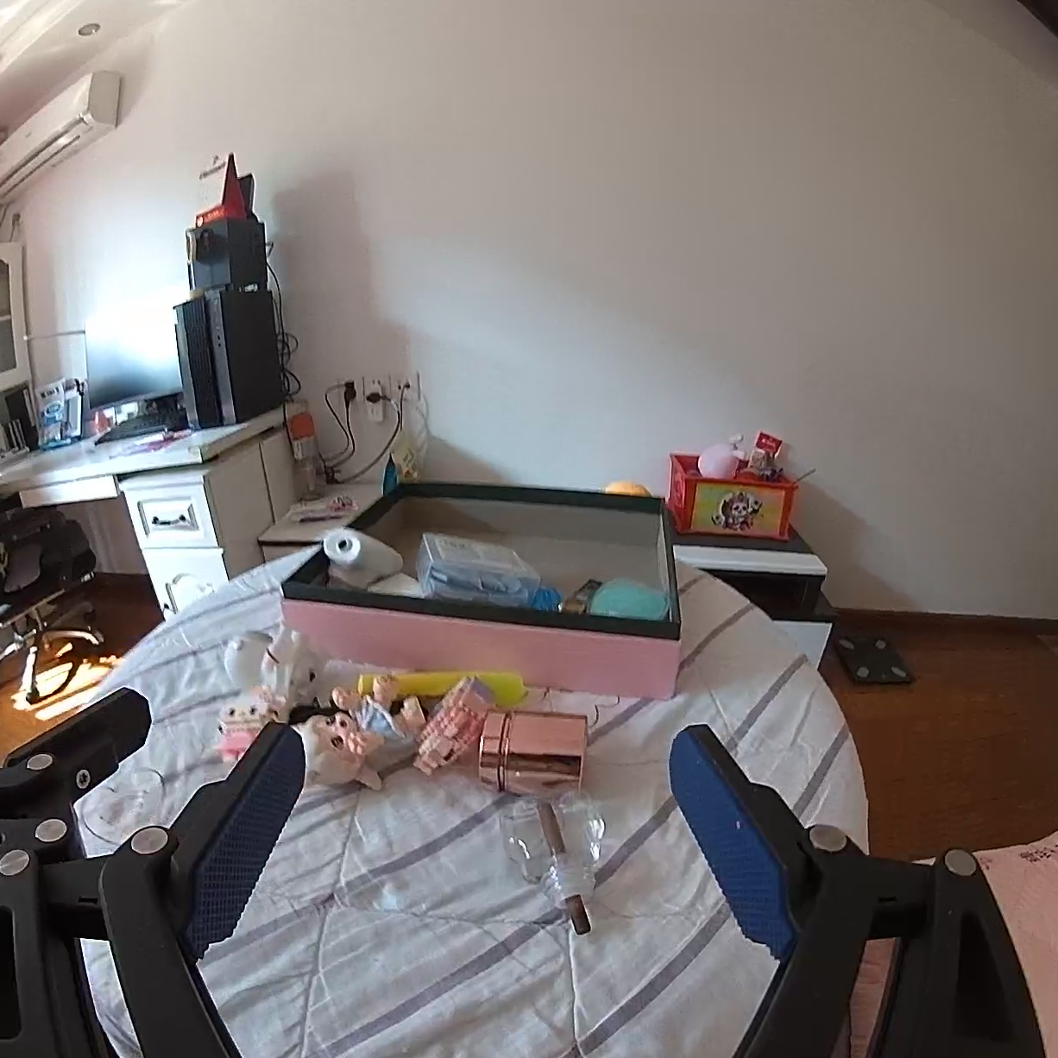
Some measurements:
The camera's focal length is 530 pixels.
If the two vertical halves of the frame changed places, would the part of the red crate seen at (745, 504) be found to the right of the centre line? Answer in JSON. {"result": "no"}
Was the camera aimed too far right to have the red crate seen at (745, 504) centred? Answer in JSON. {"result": "no"}
